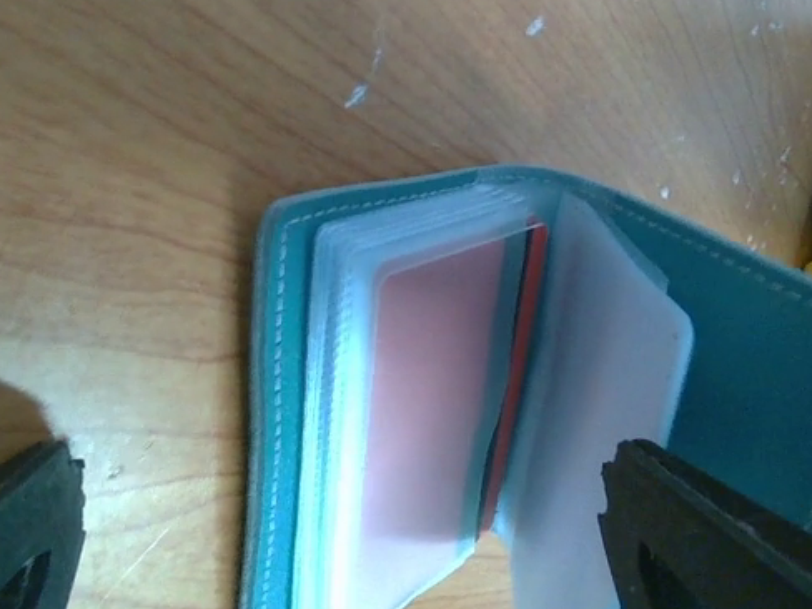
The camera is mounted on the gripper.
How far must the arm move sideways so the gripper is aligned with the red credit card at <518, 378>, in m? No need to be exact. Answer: 0.04 m to the right
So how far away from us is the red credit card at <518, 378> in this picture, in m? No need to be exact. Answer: approx. 0.15 m
